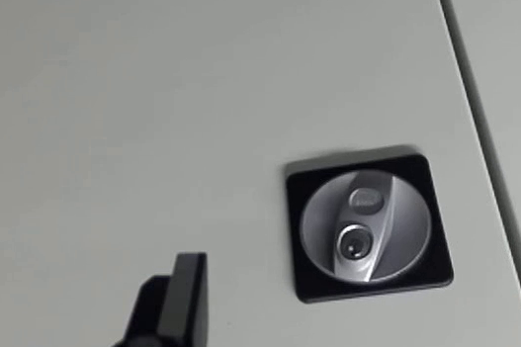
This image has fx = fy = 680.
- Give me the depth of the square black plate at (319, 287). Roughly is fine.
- 15 in
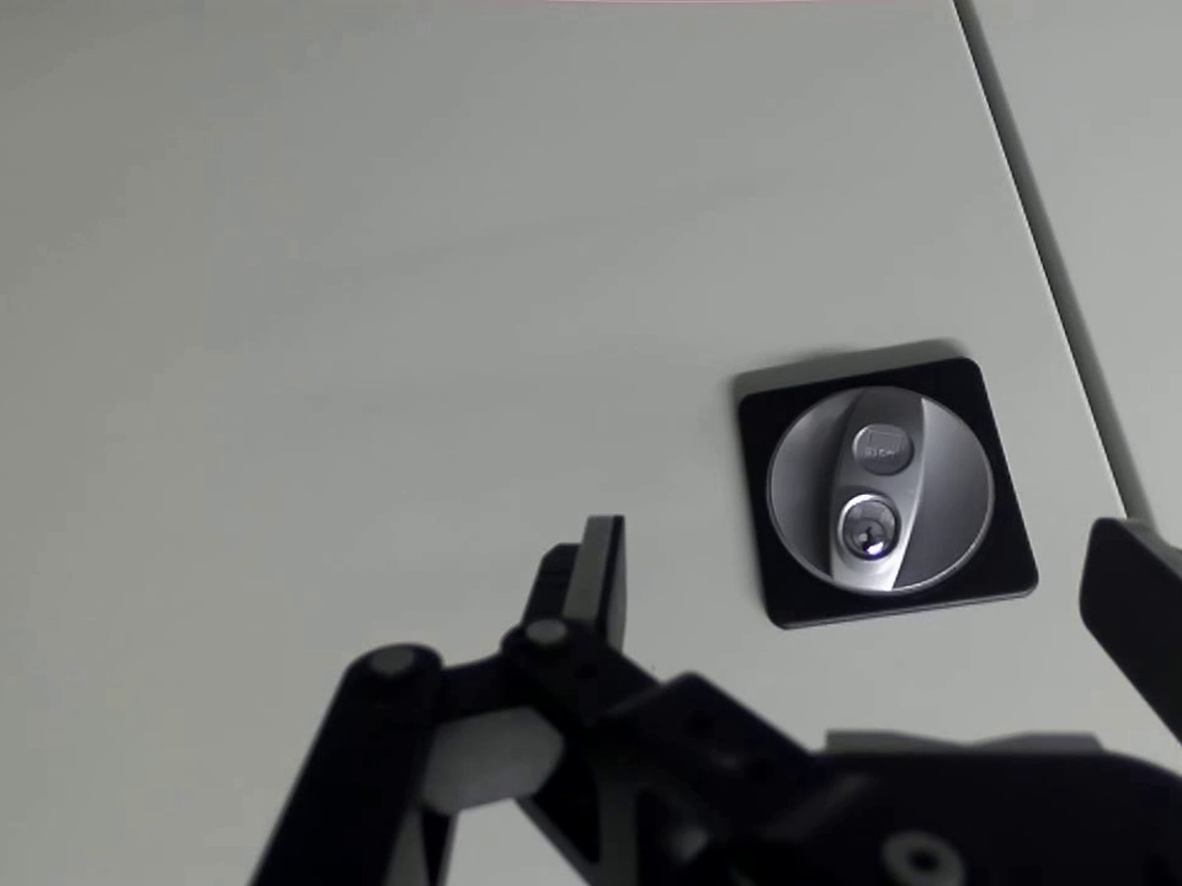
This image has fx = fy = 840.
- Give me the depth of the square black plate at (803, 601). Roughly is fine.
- 11 in
